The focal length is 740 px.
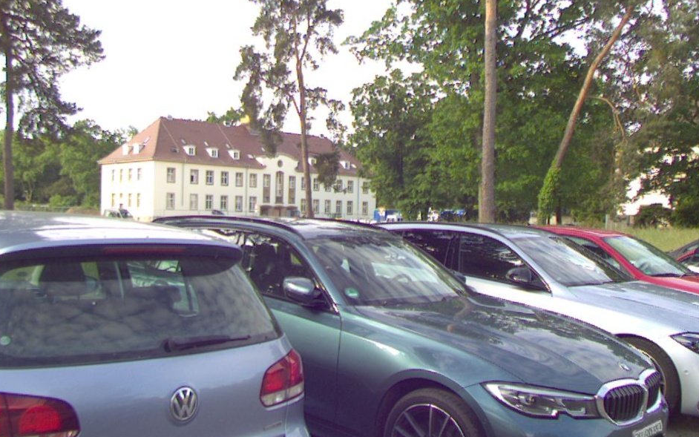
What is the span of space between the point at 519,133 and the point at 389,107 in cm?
3132

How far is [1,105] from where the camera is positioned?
4190 centimetres

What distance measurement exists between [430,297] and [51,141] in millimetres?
47808

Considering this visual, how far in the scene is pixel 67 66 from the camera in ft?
158

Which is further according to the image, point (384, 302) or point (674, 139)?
point (674, 139)

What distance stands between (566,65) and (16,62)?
3927cm

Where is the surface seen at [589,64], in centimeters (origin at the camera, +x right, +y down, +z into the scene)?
(1581, -985, 5050)

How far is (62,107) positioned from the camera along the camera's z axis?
153 feet

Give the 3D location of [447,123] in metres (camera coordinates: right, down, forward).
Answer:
(6.87, -6.53, 53.20)

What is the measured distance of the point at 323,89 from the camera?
6165cm

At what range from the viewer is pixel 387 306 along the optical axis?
14.3 feet

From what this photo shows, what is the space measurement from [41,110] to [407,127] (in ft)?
139

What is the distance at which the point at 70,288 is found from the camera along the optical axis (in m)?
2.51

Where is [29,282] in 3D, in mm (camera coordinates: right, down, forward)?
(-1146, 220, 2546)

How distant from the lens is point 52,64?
47.9m

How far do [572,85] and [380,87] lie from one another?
27.9 m

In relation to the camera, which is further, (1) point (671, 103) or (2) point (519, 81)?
(2) point (519, 81)

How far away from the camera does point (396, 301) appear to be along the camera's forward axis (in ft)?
15.1

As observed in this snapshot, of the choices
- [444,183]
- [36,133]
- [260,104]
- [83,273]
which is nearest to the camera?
[83,273]

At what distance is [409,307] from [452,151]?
48487 mm

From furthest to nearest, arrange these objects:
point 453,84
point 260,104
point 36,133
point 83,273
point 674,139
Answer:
point 260,104
point 674,139
point 453,84
point 36,133
point 83,273

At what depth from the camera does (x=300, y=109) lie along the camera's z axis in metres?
60.2
